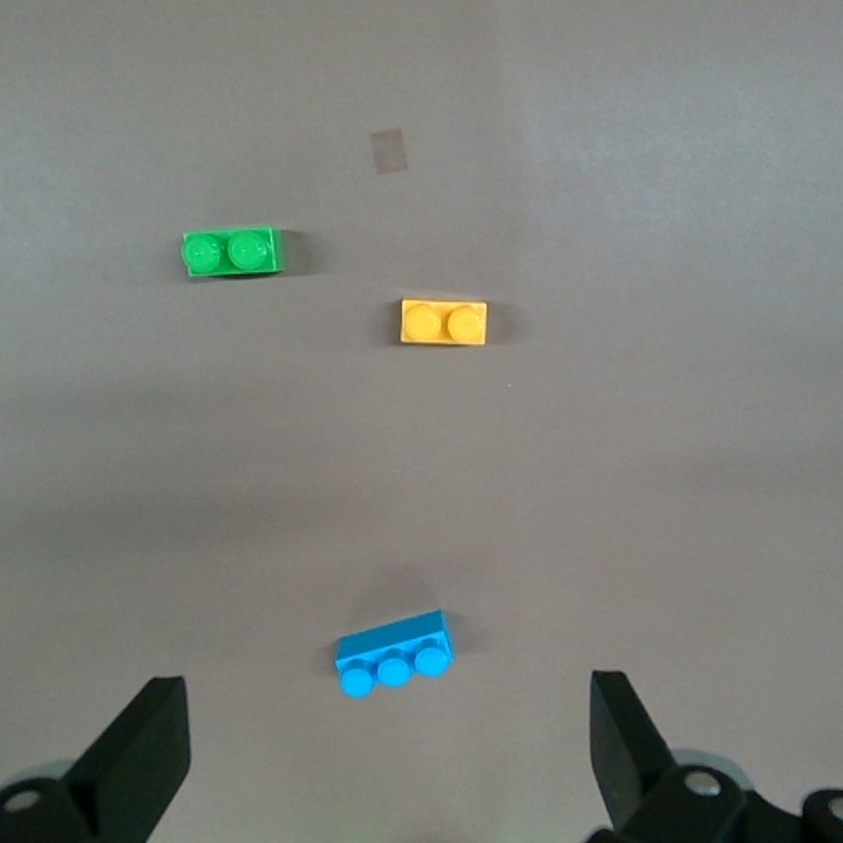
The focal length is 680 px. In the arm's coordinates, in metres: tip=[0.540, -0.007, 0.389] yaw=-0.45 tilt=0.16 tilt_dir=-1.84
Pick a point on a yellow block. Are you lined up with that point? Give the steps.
Yellow block: pixel (436, 324)
Spot straight below the gripper: (407, 385)
Error right in the picture ≈ 0.024 m
Error up in the picture ≈ 0.052 m
Picture right, in the arm's axes = (cos(yaw), sin(yaw)) = (cos(-0.45), sin(-0.45)) = (0.900, -0.435)
Picture up, in the arm's axes = (-sin(yaw), cos(yaw)) = (0.435, 0.900)
Move = error right × picture right + error up × picture up = 0.024 × (0.900, -0.435) + 0.052 × (0.435, 0.900) = (0.044, 0.036) m
Target = tip + move = (0.540, -0.007) + (0.044, 0.036) = (0.584, 0.029) m
Distance to move = √(0.044² + 0.036²) = 0.057 m
Lined up (within 0.02 m)? 0.057 ≥ 0.02, so no
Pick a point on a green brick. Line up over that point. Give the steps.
Green brick: pixel (232, 250)
Spot straight below the gripper: (407, 385)
Error right in the picture ≈ -0.118 m
Error up in the picture ≈ 0.108 m
Picture right, in the arm's axes = (cos(yaw), sin(yaw)) = (cos(-0.45), sin(-0.45)) = (0.900, -0.435)
Picture up, in the arm's axes = (-sin(yaw), cos(yaw)) = (0.435, 0.900)
Move = error right × picture right + error up × picture up = -0.118 × (0.900, -0.435) + 0.108 × (0.435, 0.900) = (-0.059, 0.149) m
Target = tip + move = (0.540, -0.007) + (-0.059, 0.149) = (0.481, 0.142) m
Distance to move = √((-0.059)² + 0.149²) = 0.160 m
Already lined up (within 0.02 m)? 0.160 ≥ 0.02, so no
